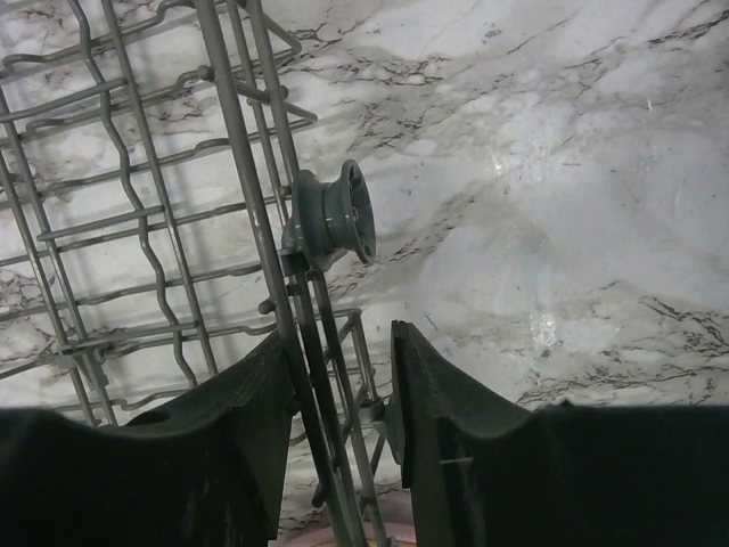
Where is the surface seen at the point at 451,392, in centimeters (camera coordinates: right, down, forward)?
(1.6, 2.2, 8.7)

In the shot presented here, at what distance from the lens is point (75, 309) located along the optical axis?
242mm

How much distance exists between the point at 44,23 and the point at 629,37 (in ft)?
0.86

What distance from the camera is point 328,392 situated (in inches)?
5.00

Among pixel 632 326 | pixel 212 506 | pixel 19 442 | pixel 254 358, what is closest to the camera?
pixel 19 442

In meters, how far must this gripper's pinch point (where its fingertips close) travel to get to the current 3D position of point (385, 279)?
0.07

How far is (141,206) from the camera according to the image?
22.4 centimetres

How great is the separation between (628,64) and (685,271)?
0.09 m

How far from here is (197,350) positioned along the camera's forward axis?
23.9 cm

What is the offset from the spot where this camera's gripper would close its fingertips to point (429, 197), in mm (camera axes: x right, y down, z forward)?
(34, -56, 55)

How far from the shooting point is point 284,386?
109 millimetres

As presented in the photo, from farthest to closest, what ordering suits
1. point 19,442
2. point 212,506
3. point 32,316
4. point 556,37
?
point 32,316 → point 556,37 → point 212,506 → point 19,442

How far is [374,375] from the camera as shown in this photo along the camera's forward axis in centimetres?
22.6

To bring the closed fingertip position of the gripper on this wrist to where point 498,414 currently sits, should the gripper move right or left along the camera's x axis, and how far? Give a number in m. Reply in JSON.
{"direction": "right", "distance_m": 0.027}

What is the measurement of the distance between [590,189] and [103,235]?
0.785ft

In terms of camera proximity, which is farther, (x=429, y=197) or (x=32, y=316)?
(x=32, y=316)

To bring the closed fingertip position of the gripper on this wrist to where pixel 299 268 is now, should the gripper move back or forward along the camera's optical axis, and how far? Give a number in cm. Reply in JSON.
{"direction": "back", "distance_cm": 2.7}

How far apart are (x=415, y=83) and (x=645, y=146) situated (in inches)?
3.99

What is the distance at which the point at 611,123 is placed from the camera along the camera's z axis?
0.19 m

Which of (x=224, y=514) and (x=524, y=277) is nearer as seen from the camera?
(x=224, y=514)

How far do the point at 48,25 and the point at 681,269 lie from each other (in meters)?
0.32

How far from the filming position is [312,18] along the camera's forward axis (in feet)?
0.64

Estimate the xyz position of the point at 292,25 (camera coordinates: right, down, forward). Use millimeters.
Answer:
(-34, -111, 196)

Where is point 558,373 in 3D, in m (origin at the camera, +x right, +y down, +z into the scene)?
(0.092, 0.046, 0.214)

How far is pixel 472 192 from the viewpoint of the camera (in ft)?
0.66

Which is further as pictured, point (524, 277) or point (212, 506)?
point (524, 277)

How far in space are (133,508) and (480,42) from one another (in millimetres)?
200
